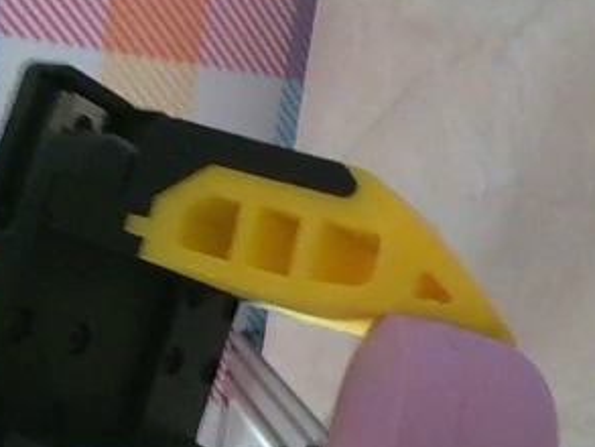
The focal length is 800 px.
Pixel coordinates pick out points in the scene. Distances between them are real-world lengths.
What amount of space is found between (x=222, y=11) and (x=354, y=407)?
0.674 m

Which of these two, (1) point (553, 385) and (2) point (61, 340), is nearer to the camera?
(2) point (61, 340)

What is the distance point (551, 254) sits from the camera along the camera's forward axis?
410mm

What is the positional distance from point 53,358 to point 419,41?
1.421ft

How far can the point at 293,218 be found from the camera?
13.7cm

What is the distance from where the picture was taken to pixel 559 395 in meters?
0.396

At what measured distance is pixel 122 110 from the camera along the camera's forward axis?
0.557 feet

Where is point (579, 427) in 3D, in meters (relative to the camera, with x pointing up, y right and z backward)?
(-0.100, 0.139, -0.382)

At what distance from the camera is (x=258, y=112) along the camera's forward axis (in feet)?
2.585

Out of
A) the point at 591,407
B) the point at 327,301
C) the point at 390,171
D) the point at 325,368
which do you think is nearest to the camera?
the point at 327,301

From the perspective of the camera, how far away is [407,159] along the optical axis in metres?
0.547

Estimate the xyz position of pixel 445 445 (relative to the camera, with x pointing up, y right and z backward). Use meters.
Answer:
(-0.030, 0.020, -0.104)

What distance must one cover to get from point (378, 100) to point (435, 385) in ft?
1.627

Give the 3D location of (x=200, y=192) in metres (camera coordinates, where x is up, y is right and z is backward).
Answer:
(0.005, -0.017, -0.141)

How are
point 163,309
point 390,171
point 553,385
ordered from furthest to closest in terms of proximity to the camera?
point 390,171
point 553,385
point 163,309

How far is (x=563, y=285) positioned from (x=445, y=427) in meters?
0.318

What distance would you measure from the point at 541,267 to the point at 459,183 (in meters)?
0.090

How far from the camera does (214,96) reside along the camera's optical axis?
2.513 feet

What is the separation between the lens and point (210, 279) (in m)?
0.138

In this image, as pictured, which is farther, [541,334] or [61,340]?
[541,334]

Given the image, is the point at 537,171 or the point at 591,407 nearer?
the point at 591,407

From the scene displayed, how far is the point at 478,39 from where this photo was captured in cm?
48.2
